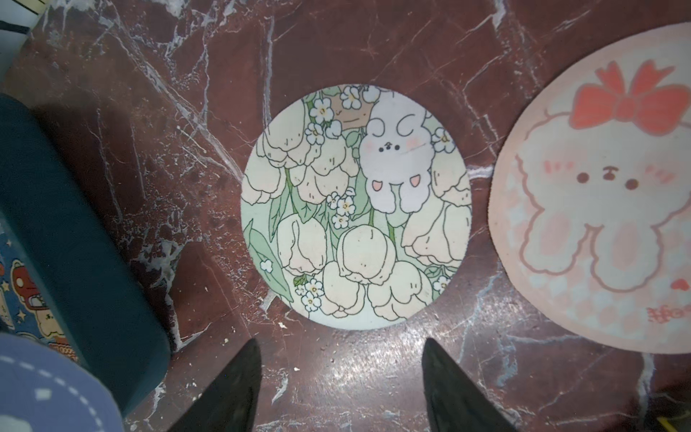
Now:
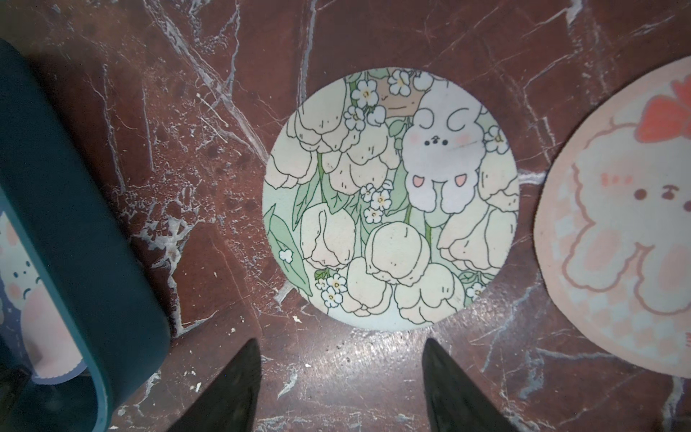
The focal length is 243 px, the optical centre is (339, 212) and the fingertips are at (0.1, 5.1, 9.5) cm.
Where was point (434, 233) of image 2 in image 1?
[397, 232]
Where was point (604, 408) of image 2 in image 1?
[580, 389]
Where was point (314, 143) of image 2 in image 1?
[281, 160]
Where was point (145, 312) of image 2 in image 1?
[144, 329]
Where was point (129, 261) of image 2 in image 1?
[128, 282]
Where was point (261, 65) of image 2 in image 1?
[230, 95]
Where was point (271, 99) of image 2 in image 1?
[241, 124]
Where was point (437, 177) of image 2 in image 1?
[394, 180]
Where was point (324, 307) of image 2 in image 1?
[305, 312]
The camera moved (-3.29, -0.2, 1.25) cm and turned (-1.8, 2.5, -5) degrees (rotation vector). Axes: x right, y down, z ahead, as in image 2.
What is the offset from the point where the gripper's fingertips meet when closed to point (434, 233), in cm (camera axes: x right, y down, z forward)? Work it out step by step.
Match in image 1: (397, 232)
Lens distortion: small
Corrected for the turn = (397, 232) rotated by (1.8, -2.5, 5) degrees = (384, 229)
Disparity in x = 384 − 434 = -50 px
Pixels from centre = 384 − 339 = 45 px
Depth = (focal length × move right − pixels from centre × move ahead) ÷ disparity = (243 × (-3.29) − 45 × 1.25) ÷ (-50) = (-799.47 − 56.25) ÷ (-50) = -855.72 ÷ (-50) = 17.1 cm
Right of the camera ≈ 6.8 cm
Down from the camera ≈ 1.3 cm
From the fingertips = (right, down, depth) − fingertips = (6.8, 1.3, 17.1) − (0.1, 5.1, 9.5) = (6.7, -3.8, 7.6) cm
Between the fingers? no
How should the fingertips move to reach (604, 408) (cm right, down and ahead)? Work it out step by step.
Match in image 1: (580, 389)
Lens distortion: small
Corrected for the turn = (580, 389) rotated by (1.8, -2.5, 5) degrees = (540, 390)
Disparity in x = 540 − 604 = -64 px
Pixels from centre = 540 − 339 = 201 px
Depth = (focal length × move right − pixels from centre × move ahead) ÷ disparity = (243 × (-3.29) − 201 × 1.25) ÷ (-64) = (-799.47 − 251.25) ÷ (-64) = -1050.72 ÷ (-64) = 16.4 cm
Right of the camera ≈ 18.0 cm
Down from the camera ≈ 12.3 cm
From the fingertips = (right, down, depth) − fingertips = (18.0, 12.3, 16.4) − (0.1, 5.1, 9.5) = (17.9, 7.2, 6.9) cm
Between the fingers? no
